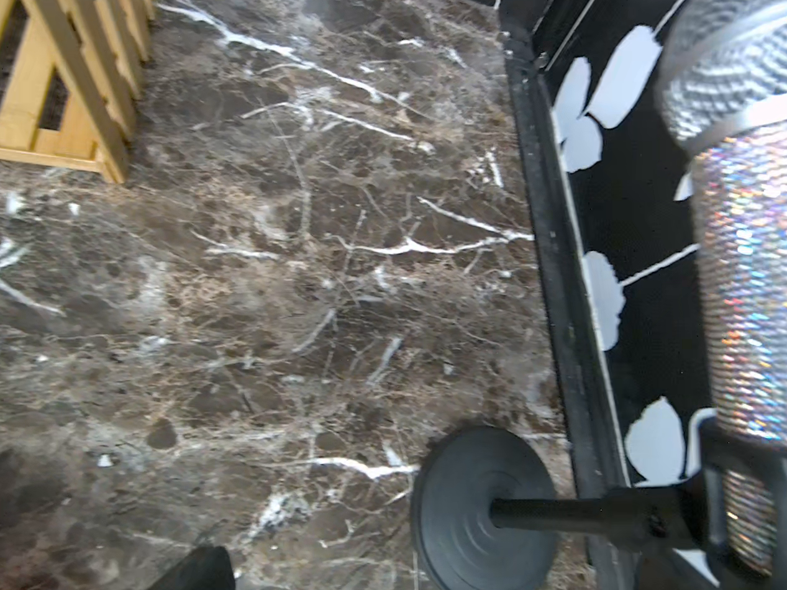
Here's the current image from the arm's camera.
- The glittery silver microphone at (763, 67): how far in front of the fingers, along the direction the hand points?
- The gripper's remaining advance to be level with the glittery silver microphone at (763, 67) is 0.064 m.
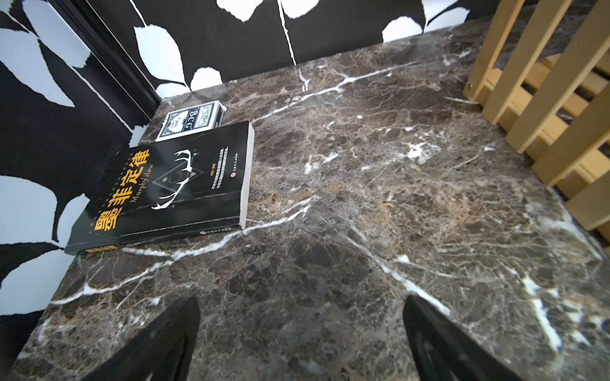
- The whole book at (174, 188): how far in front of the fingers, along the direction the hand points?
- The gripper's remaining advance to be level with the whole book at (174, 188) is 0.159 m.
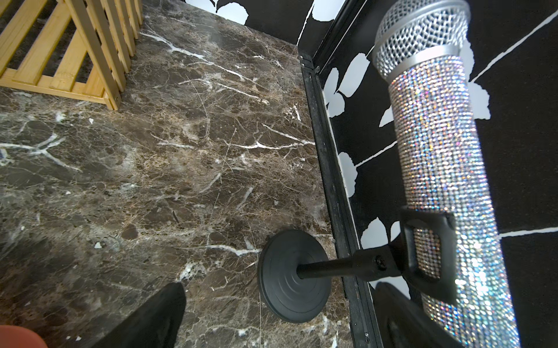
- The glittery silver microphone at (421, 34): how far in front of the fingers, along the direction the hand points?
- The gripper's remaining advance to be level with the glittery silver microphone at (421, 34) is 0.072 m.
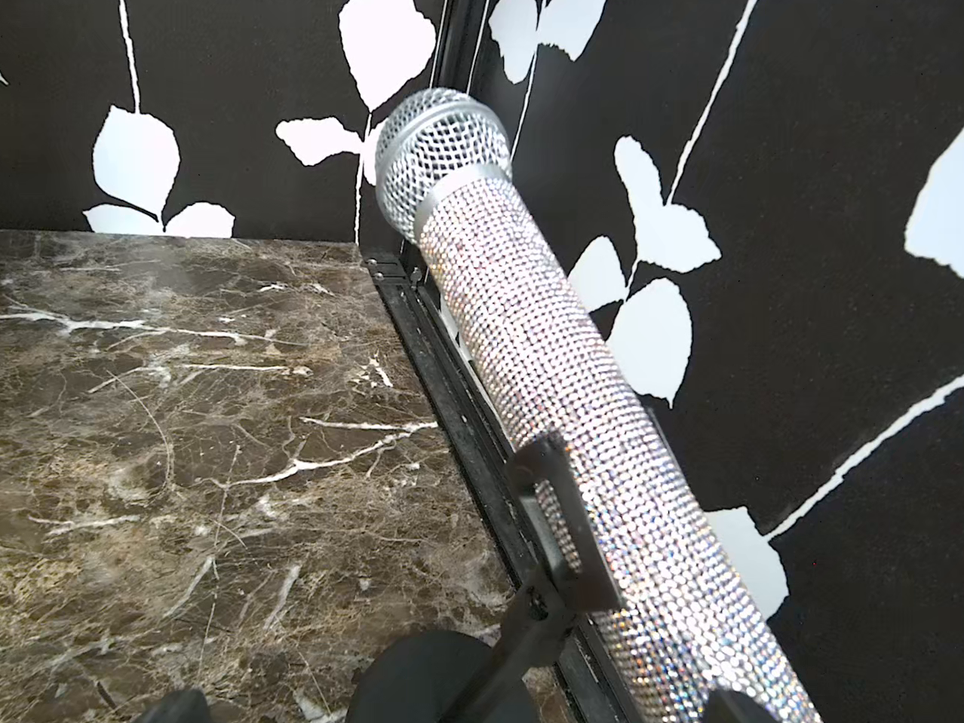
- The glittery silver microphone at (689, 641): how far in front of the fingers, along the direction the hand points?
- The gripper's remaining advance to be level with the glittery silver microphone at (689, 641) is 0.026 m.
